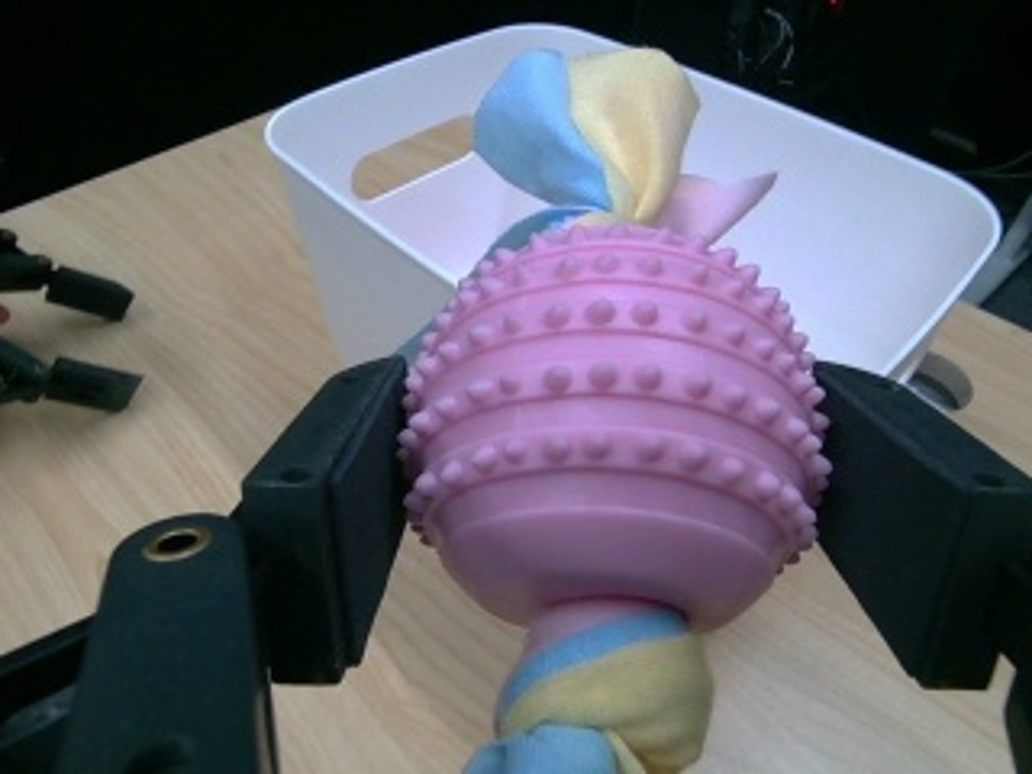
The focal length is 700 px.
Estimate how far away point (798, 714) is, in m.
0.275
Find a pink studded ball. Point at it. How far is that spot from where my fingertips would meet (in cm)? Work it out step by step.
Where the fingertips would meet: pixel (605, 427), depth ≈ 11.2 cm
Pink studded ball: pixel (611, 440), depth ≈ 7.3 cm
Ahead = object depth - fingertip depth = 7.3 - 11.2 = -3.9 cm
Right of the fingertips ≈ -0.2 cm
Down from the fingertips ≈ -0.1 cm
Straight-line distance = sqrt(ahead^2 + right^2 + down^2) = sqrt((-3.9)^2 + (-0.2)^2 + (-0.1)^2) = 3.9 cm
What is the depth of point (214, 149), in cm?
55.7
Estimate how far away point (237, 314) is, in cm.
42.8
